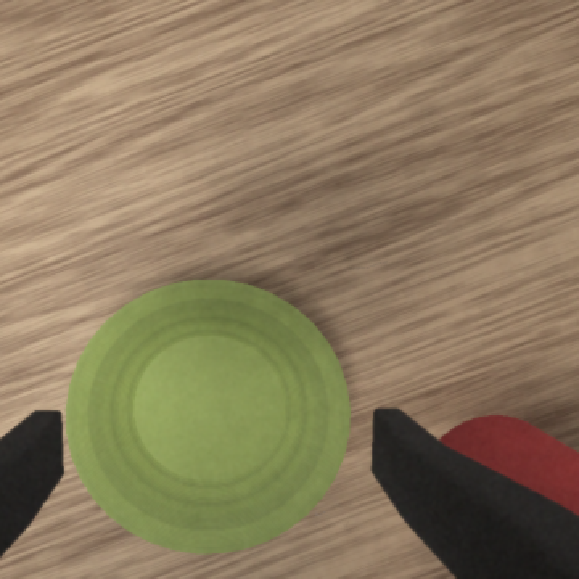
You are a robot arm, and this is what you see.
(1) How far must the end effector move forward until its tips are level with the plate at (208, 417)? [inches]
Solution: 5.0
(2) From what the wrist cam shows, up or down to be dead-on the point at (504, 139)?
Solution: up
(3) Compute the distance between the fingertips and the point at (336, 414). [inches]
Solution: 5.3
(4) I need to line up with the point at (504, 139). How far sideways? [inches] Count left as positive.
Solution: -6.4
(5) fingertips to the point at (504, 139), forward component along the gripper's pointing direction only? [inches]
Solution: 5.2
